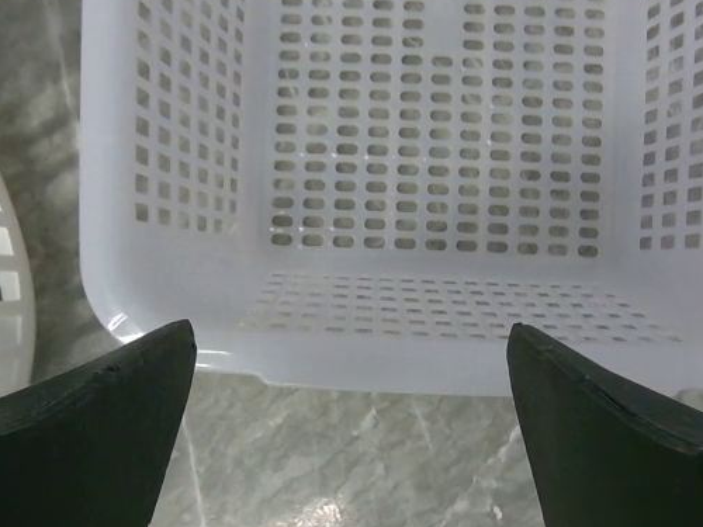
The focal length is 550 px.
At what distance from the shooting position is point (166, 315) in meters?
0.191

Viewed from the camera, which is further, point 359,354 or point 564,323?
point 564,323

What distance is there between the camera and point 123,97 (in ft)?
0.628

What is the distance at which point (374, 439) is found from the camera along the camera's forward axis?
28.7cm

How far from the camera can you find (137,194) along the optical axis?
19.7 centimetres

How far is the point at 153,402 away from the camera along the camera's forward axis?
0.125 metres

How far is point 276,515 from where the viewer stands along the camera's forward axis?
0.287 metres

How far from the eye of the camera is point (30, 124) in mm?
292

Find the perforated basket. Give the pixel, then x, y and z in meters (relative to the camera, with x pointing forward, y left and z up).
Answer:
(440, 356), at (0.185, -0.030, -0.031)

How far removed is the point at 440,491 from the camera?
286 millimetres

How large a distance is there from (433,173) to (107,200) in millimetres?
167

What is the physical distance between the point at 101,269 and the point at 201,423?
0.133 meters

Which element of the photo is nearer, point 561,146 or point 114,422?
point 114,422

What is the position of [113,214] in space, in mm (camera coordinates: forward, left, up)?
(188, 80, 16)

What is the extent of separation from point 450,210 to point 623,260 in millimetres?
94

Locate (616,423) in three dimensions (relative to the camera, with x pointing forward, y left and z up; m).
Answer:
(0.083, -0.041, -0.025)

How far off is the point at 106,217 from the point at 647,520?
0.571ft

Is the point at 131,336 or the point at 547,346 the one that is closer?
the point at 547,346
